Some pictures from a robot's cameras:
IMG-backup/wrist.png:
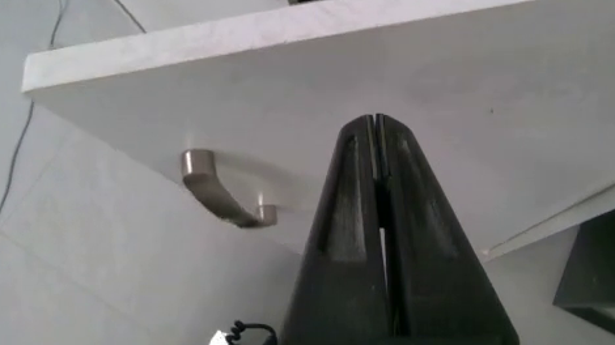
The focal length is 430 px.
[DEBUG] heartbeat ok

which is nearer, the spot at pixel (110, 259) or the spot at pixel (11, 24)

The spot at pixel (110, 259).

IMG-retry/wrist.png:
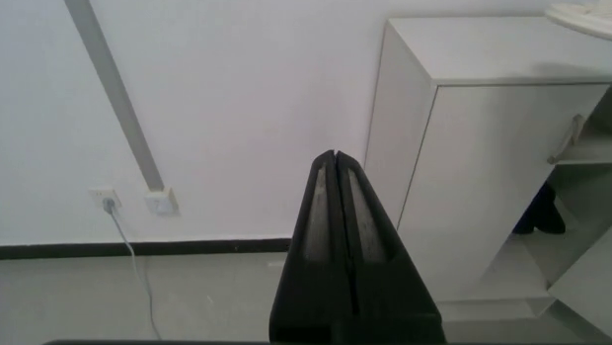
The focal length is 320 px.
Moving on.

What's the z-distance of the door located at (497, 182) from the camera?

575 millimeters.

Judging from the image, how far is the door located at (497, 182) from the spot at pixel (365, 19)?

406 millimeters.

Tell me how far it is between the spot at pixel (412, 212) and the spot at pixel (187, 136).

572 millimeters.

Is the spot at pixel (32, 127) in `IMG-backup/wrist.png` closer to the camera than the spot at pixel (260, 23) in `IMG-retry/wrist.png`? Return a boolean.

False

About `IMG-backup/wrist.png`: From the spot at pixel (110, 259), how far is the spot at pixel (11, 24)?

812 millimeters.

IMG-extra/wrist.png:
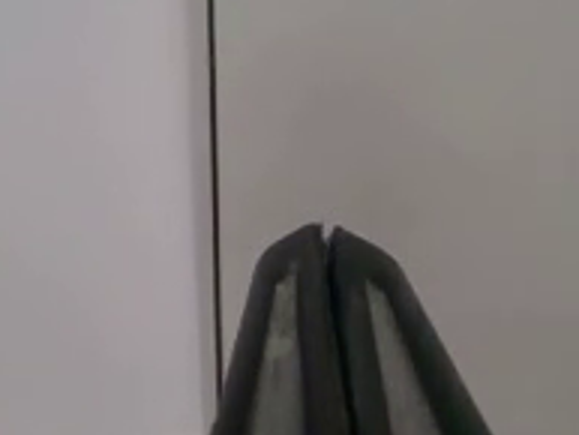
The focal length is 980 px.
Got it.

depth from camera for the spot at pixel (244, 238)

524 millimeters.

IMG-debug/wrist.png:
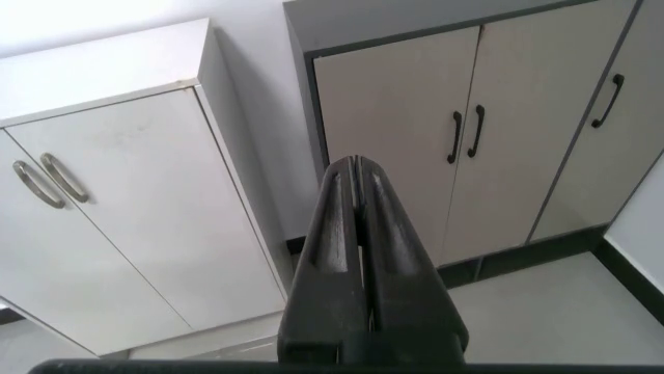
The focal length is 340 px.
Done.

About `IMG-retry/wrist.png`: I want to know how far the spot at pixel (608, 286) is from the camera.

774 millimeters.

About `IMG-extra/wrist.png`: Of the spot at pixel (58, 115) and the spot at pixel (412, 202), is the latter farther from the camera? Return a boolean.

False

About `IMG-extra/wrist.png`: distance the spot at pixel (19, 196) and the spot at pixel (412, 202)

447 millimeters.

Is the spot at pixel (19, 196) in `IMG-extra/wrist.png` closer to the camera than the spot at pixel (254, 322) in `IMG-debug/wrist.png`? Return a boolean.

True

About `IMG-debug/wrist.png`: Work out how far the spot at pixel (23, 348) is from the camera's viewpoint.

1023 millimeters.

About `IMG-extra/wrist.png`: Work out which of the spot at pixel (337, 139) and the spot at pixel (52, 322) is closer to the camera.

The spot at pixel (337, 139).

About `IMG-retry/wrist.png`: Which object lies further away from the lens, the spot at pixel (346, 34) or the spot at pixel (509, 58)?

The spot at pixel (346, 34).

